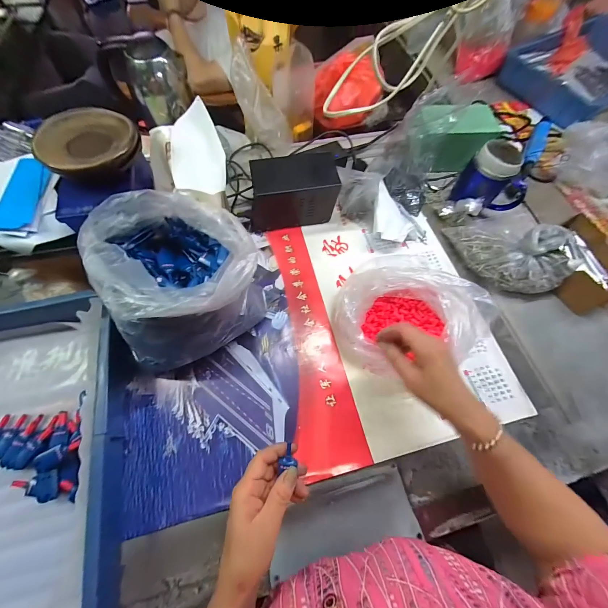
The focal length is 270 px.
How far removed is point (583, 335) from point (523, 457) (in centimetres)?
35.1

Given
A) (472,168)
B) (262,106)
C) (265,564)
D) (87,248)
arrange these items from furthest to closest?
1. (262,106)
2. (472,168)
3. (87,248)
4. (265,564)

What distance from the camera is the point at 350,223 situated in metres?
0.58

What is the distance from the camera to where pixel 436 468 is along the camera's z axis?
403 mm

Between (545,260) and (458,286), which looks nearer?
(458,286)

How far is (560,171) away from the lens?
0.66m

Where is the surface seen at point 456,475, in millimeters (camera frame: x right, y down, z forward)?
(220, 246, 391)

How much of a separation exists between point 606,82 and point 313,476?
4.220 feet

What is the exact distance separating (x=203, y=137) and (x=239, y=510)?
0.48 m

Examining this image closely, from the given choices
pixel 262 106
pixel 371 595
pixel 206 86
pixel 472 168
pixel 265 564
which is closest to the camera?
pixel 371 595

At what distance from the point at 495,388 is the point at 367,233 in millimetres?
367

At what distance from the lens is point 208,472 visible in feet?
1.27

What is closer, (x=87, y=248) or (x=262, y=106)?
(x=87, y=248)

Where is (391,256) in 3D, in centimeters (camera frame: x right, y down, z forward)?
(15.8, -8.6, 49.2)

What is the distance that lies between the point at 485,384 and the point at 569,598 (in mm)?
278

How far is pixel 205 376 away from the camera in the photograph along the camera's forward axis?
0.44 meters

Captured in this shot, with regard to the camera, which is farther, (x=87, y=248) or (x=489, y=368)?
(x=489, y=368)

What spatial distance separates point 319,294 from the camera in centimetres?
51.4

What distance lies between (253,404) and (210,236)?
26.2 cm

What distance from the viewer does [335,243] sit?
0.56m

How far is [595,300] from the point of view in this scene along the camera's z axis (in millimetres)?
483

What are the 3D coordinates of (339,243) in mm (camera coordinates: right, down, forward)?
(74, -126, 564)

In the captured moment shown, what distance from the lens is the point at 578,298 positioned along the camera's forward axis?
50.4 centimetres
